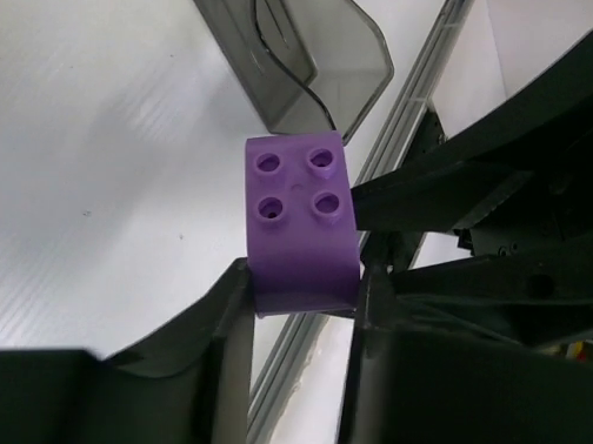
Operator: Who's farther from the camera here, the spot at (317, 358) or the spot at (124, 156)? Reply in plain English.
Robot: Comparing the spot at (124, 156) and the spot at (317, 358), the more distant object is the spot at (317, 358).
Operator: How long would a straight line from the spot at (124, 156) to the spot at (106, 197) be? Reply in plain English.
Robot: In the real scene, the spot at (124, 156) and the spot at (106, 197) are separated by 2.4 cm, point to point.
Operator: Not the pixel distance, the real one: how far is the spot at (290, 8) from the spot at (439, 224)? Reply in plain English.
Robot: Between the spot at (290, 8) and the spot at (439, 224), the distance is 20.6 cm.
